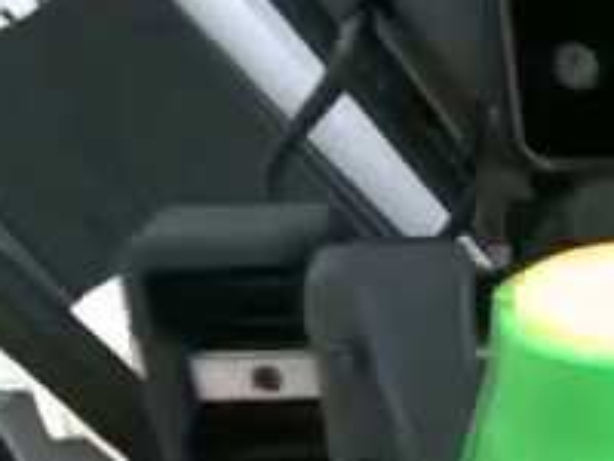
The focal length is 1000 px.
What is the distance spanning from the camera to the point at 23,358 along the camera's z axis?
0.614 meters

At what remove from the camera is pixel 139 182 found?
3268 millimetres

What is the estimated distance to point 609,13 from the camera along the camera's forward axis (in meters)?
0.172

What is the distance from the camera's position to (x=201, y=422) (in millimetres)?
195

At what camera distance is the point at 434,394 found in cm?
13.9

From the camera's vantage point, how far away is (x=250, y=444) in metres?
0.195

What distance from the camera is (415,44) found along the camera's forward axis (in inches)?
9.56

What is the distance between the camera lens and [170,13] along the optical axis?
3549 mm

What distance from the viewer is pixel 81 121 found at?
10.869 feet
